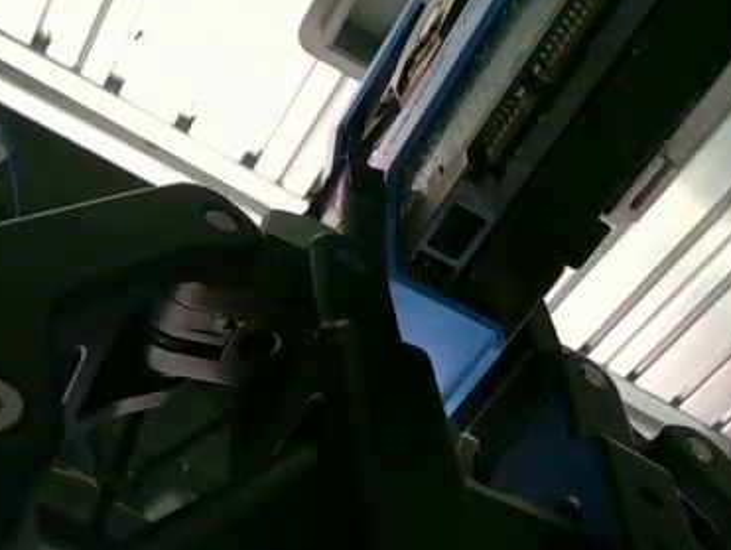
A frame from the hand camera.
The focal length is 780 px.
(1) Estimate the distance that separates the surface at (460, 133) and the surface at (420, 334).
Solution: 3 cm
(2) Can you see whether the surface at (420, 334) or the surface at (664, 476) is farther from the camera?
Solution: the surface at (420, 334)
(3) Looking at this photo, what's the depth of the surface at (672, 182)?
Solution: 43 cm
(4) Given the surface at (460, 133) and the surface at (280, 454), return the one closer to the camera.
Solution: the surface at (280, 454)
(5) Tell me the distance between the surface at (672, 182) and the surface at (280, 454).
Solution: 39 cm
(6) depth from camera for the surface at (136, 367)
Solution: 11 cm
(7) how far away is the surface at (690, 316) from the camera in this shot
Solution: 48 cm
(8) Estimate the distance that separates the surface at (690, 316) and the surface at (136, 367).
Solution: 44 cm
